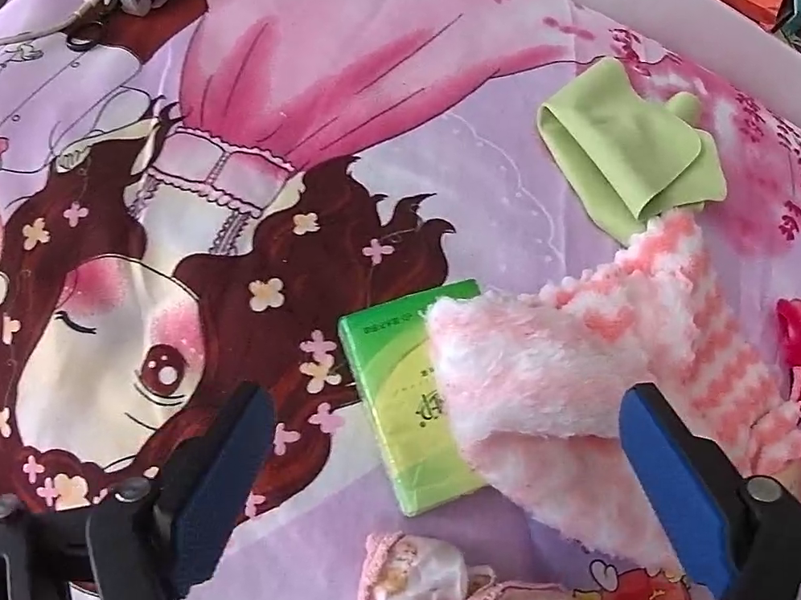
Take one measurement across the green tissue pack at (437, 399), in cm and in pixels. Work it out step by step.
Physical size ~ 6.2 cm
Endpoints: (404, 296), (468, 494)
Size in the image = sqrt((468 - 404)**2 + (494 - 296)**2) = 208 px
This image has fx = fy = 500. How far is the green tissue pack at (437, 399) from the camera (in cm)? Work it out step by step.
Distance = focal length * physical size / size in the image = 500 * 6.2 / 208 = 14.9 cm
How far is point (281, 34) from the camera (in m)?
0.219
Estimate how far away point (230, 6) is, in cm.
22.3
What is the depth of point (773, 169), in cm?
24.9
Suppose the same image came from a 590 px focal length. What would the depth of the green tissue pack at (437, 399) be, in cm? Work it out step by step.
Distance = focal length * physical size / size in the image = 590 * 6.2 / 208 = 17.6 cm
